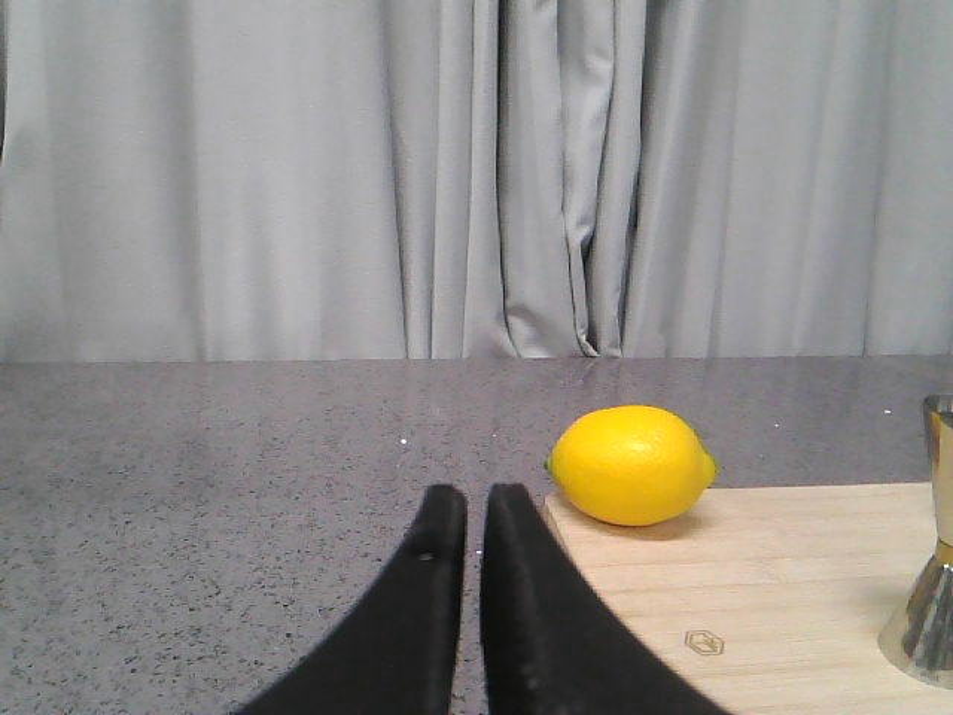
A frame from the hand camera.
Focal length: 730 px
Q: Calling sorted(objects, key=lambda o: o.y) on pixel coordinates with y pointing down, which is last, the jigger or the yellow lemon?
A: The jigger
Q: Would you need to add to the yellow lemon's x-coordinate to reach the centre's x?
A: No
Q: If the arm slides the yellow lemon to the right in the image, does that move it away from or toward the jigger?
A: Toward
Q: Where should a robot be, left or right of the jigger, to pull it away from the side edge of the picture it's nearest?
A: Left
Q: Printing this photo line by line beginning at the top, would the jigger start printing later than the yellow lemon?
A: Yes
